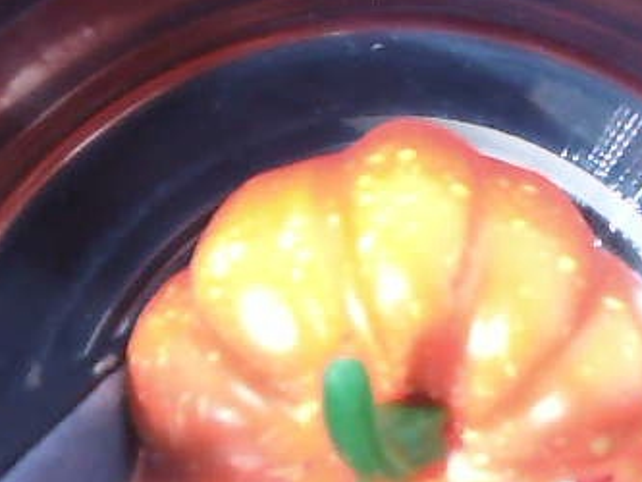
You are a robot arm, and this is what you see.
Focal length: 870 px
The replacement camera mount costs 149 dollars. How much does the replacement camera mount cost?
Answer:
The replacement camera mount costs 149 dollars.
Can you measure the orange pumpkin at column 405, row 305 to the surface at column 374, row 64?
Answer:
8.5 cm
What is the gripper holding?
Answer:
Nothing visible
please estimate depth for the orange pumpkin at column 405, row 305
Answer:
10.8 cm
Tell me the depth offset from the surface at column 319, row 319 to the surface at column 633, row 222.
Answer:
6.5 cm
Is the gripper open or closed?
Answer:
Can't tell from this view
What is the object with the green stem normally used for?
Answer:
Decoration or pretend play
